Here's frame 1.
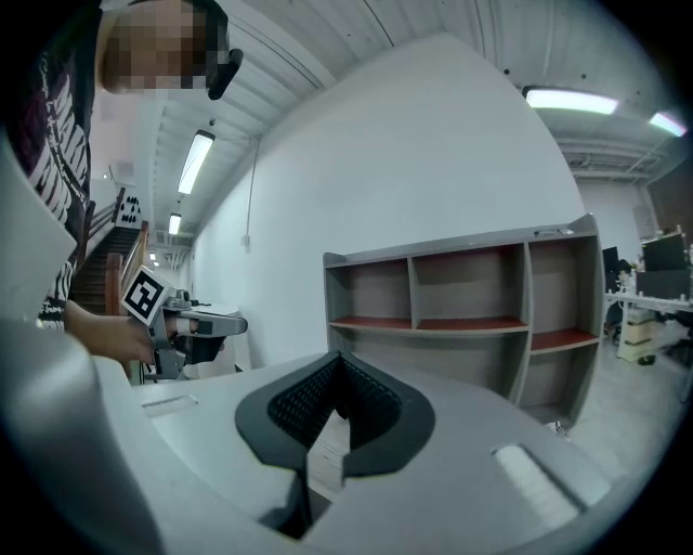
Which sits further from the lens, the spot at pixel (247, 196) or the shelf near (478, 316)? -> It would be the spot at pixel (247, 196).
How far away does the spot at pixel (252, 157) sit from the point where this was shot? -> Roughly 1.411 m.
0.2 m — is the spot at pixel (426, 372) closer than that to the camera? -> No.
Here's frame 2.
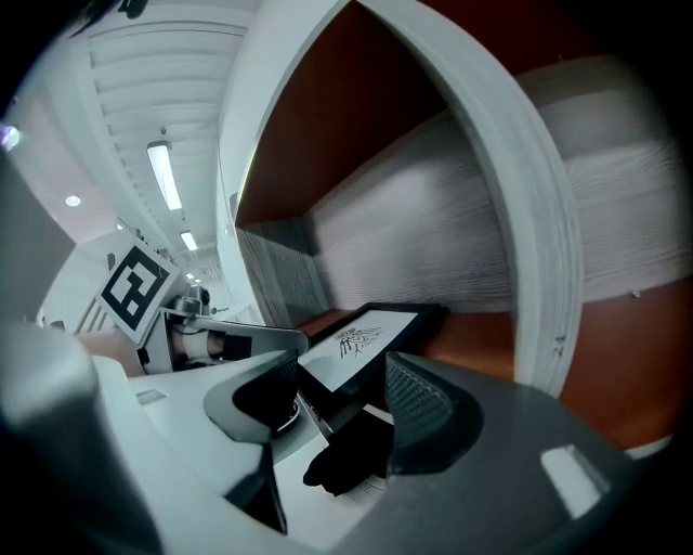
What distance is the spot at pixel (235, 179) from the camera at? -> It's about 0.677 m away.
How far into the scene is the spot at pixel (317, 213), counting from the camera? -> 0.274 m from the camera.
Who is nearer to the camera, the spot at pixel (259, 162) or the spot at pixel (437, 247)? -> That's the spot at pixel (259, 162).
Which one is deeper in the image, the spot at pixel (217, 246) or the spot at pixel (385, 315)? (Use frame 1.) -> The spot at pixel (217, 246) is the more distant one.
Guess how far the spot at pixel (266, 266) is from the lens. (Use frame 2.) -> It's roughly 0.267 m from the lens.
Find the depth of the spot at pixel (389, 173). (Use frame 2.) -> The depth is 0.164 m.
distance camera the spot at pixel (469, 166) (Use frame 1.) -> 0.431 m, roughly.
